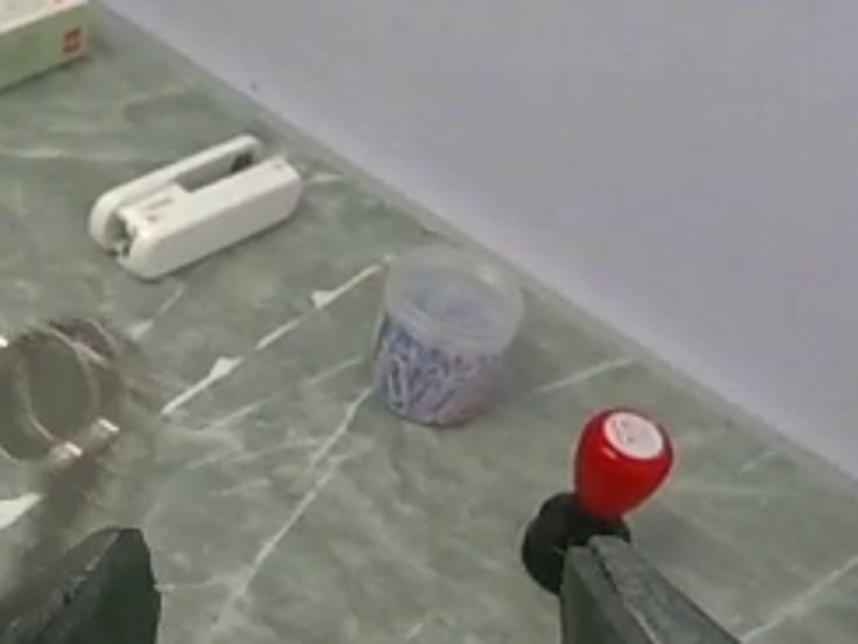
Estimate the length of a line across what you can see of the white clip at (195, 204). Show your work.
Actual span ≈ 4.5 cm
Edges: (178, 164), (215, 251)
Span in pixels = √((215 − 178)² + (251 − 164)²) = 95 px
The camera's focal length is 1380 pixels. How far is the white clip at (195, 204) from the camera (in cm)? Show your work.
Distance = focal length × actual span ÷ span in pixels = 1380 × 4.5 ÷ 95 = 65.4 cm
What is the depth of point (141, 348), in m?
0.588
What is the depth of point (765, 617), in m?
0.572
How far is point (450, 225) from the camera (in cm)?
72.3
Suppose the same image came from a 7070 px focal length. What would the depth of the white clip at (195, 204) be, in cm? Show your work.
Distance = focal length × actual span ÷ span in pixels = 7070 × 4.5 ÷ 95 = 334.9 cm
